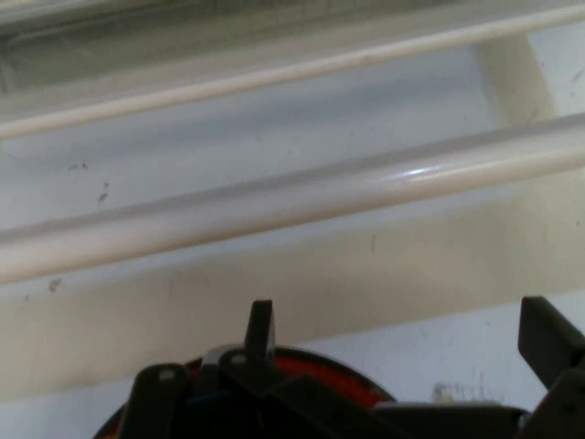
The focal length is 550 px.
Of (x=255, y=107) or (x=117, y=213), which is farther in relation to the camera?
(x=255, y=107)

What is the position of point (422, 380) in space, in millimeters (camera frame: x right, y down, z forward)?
(64, 80, 275)

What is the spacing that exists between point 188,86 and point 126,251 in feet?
0.211

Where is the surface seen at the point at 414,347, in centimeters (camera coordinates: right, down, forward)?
(6.2, 6.6, 28.4)

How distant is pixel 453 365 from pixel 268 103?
20.6cm

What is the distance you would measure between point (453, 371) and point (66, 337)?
21.0cm

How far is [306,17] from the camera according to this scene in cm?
41.0

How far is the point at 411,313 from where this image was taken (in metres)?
0.292

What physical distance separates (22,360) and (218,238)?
0.178 metres

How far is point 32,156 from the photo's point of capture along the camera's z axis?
0.382 meters

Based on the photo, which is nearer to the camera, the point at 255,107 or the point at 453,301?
the point at 453,301

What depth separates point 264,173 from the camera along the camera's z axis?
350 mm

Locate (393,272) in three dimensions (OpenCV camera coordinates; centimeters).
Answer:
(5.5, 2.9, 30.5)

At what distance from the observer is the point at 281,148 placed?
1.172 ft

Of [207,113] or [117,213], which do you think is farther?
[207,113]

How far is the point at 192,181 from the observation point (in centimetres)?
35.4

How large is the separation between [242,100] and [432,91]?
127 millimetres

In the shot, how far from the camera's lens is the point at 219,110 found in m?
0.380

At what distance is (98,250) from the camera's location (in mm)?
197

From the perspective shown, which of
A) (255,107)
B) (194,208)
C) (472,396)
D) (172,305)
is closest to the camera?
(194,208)

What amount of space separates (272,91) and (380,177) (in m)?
0.206

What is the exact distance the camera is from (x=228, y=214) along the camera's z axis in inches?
7.75

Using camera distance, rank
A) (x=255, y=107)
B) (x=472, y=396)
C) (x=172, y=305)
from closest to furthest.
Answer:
(x=472, y=396) → (x=172, y=305) → (x=255, y=107)
